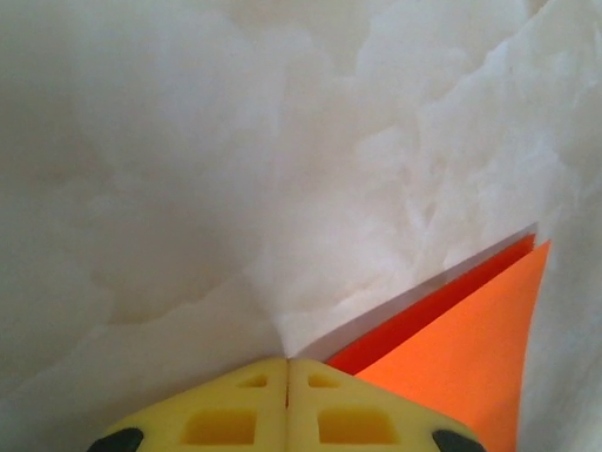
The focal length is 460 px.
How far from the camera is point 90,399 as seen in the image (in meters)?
0.071

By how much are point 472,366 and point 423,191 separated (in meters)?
0.066

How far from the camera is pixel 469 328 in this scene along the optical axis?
137 millimetres

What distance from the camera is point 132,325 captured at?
72 millimetres

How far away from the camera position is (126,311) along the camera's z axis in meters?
0.071

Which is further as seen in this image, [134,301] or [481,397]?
[481,397]

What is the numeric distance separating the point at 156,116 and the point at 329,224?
0.041m

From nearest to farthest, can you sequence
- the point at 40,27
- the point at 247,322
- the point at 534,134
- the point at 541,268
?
the point at 40,27 → the point at 247,322 → the point at 534,134 → the point at 541,268

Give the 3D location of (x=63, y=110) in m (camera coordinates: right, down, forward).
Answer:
(-0.031, -0.015, 0.059)

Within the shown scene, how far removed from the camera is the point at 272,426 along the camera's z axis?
0.065 m

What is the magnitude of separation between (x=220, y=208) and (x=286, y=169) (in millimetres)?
15

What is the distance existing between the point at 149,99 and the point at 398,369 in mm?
90

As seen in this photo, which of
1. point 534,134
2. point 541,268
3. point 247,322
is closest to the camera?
point 247,322

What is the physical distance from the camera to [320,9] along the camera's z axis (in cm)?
8.0

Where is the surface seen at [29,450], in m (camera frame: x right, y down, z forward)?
(-0.040, 0.033, 0.067)

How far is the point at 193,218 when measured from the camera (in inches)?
2.93

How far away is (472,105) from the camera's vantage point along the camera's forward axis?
0.377ft

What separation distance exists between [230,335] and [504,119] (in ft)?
0.304

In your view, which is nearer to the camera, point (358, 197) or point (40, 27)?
point (40, 27)

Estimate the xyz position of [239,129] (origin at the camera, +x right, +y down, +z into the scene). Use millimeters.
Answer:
(-10, -16, 76)

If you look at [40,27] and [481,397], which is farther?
[481,397]

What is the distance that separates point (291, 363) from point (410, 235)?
0.043 m

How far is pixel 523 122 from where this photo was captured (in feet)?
0.434
